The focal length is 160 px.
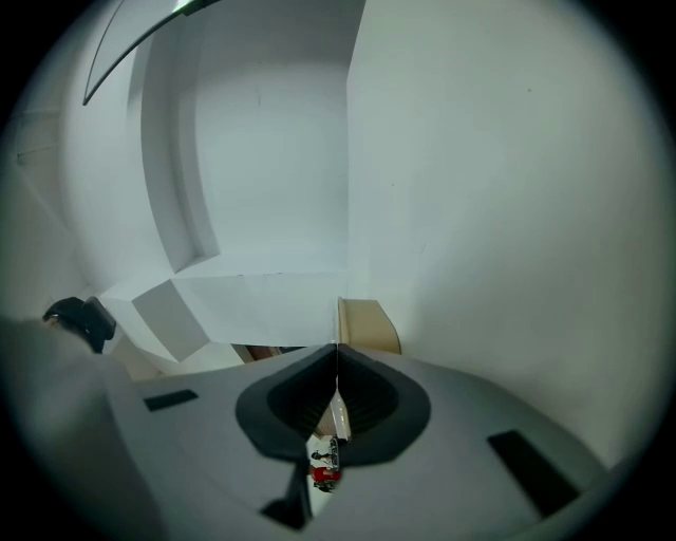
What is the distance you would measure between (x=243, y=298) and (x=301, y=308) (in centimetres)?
21.8

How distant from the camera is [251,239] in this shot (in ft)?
1.974

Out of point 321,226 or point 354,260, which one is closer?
point 354,260

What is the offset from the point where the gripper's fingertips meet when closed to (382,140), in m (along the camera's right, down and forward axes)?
(0.051, -0.179, 0.022)

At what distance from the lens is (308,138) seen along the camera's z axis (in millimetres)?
441

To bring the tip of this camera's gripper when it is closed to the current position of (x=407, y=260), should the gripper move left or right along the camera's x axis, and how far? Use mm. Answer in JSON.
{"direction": "right", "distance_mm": 56}

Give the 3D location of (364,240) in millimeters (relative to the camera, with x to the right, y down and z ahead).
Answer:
(41, -43, 241)

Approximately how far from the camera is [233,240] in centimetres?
59.7

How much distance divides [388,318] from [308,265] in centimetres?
39.9

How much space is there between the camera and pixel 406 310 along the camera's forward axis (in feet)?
0.368

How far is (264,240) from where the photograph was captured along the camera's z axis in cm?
60.7

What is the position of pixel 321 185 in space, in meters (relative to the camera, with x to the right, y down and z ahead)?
(-0.059, -0.293, 0.522)

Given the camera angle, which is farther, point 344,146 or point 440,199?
point 344,146

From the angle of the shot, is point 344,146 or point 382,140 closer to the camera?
point 382,140

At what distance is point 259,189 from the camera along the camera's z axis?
1.675 feet

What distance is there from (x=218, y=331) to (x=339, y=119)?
0.993m

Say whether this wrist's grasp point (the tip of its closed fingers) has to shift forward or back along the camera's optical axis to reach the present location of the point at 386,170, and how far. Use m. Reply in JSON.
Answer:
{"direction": "forward", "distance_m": 0.026}

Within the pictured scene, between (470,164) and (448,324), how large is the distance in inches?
2.81

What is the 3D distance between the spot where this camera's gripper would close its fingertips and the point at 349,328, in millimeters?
26

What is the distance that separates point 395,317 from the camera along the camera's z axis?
13.2 cm

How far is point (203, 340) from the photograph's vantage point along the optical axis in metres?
0.625

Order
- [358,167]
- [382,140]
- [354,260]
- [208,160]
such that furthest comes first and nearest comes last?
[208,160], [354,260], [358,167], [382,140]

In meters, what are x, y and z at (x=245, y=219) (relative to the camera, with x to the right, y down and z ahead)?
(-0.364, -0.193, 0.559)

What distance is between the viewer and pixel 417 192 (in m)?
0.087

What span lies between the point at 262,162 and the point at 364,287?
21.65 inches

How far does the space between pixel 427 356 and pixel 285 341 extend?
69.7 cm

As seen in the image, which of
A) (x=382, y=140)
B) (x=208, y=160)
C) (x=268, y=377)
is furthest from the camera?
(x=208, y=160)
